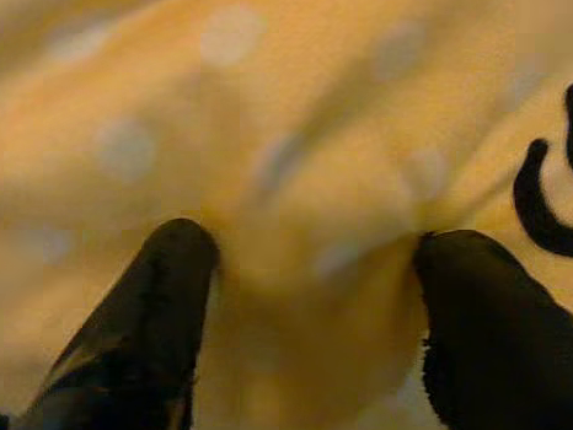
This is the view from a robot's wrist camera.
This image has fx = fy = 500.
Depth reading at pixel (426, 4)? A rough figure will do. -> About 78 millimetres.
What's the camera's distance to pixel (331, 232)? A rough figure will do. -> It's about 92 millimetres away.
How far away from the viewer does pixel (0, 93) sit? A rough figure will do. -> Pixel (0, 93) sits about 90 millimetres away.
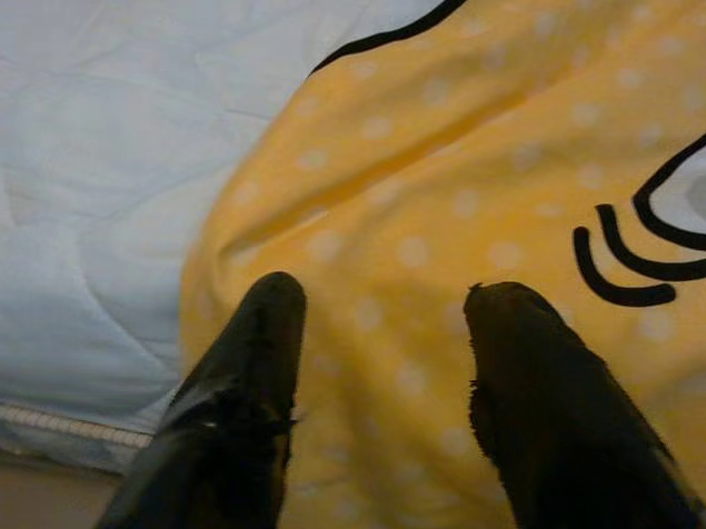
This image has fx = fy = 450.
Depth reading at pixel (676, 201)? A rough figure will do. -> About 162 millimetres.
What's the camera's distance to pixel (537, 155)? A rough figure will do. -> It's about 162 millimetres away.
How far away from the viewer does pixel (501, 217) sit? A rough figure will do. -> Pixel (501, 217) sits about 157 millimetres away.
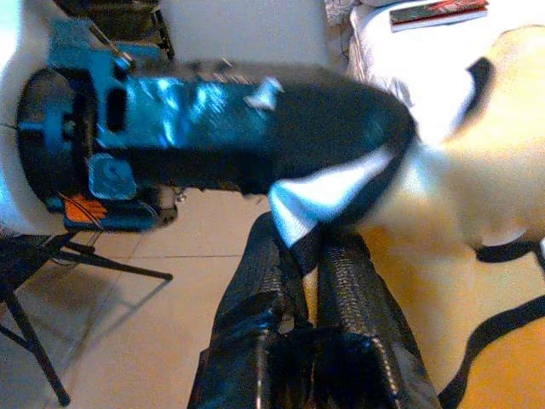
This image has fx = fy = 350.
Depth reading at pixel (353, 29)? A rough figure will do. -> About 910 millimetres.
What's the camera's distance to pixel (471, 225)? A rough figure will do. -> It's about 77 millimetres away.
How far away from the viewer does pixel (289, 238) sit? A rough figure will do. -> Pixel (289, 238) sits about 71 millimetres away.
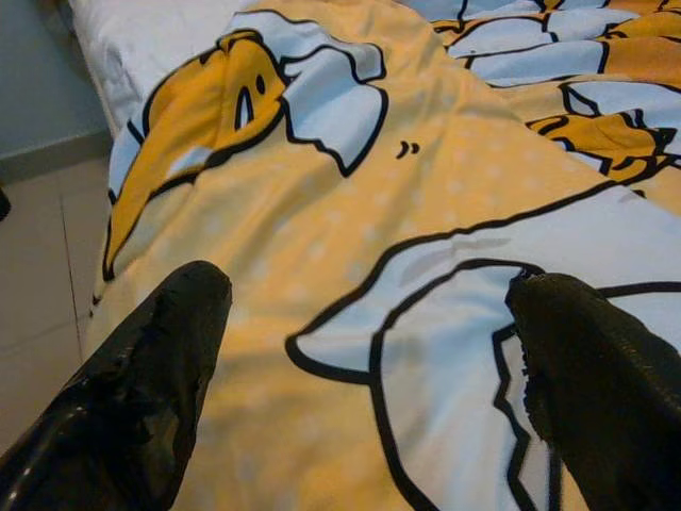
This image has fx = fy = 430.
Depth reading at pixel (353, 203)? A rough figure will do. -> About 244 millimetres.
What's the camera's distance to pixel (482, 172)? A rough figure will do. -> It's about 273 millimetres away.
How far away from the viewer does pixel (98, 280) sit? A rough figure will do. -> Pixel (98, 280) sits about 229 millimetres away.
